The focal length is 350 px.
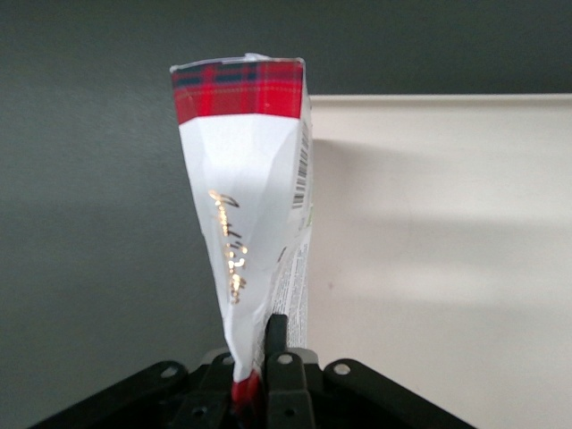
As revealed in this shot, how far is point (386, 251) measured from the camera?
0.774 ft

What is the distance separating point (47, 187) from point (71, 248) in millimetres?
47

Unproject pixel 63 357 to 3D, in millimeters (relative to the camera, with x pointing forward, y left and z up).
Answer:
(263, 171, -105)

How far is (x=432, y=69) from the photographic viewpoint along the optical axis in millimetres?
224

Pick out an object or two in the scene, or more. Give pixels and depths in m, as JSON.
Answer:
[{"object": "red cookie box", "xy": [255, 205], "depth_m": 0.094}]

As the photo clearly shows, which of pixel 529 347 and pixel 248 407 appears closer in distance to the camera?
pixel 248 407

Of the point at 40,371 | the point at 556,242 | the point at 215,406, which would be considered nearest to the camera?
the point at 215,406

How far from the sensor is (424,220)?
0.232 meters

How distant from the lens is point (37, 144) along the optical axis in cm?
24.5

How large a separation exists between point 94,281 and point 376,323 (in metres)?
0.207

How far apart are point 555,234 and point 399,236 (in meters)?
0.102

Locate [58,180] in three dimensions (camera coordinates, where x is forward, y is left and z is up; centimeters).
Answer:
(24.7, 16.5, 2.7)

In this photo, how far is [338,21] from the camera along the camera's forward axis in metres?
0.223

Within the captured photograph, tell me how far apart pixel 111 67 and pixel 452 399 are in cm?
33.2

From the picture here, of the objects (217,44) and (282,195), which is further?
(217,44)

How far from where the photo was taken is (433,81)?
0.224 metres

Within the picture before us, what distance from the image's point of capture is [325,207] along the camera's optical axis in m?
0.235

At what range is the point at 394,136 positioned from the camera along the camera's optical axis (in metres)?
0.227
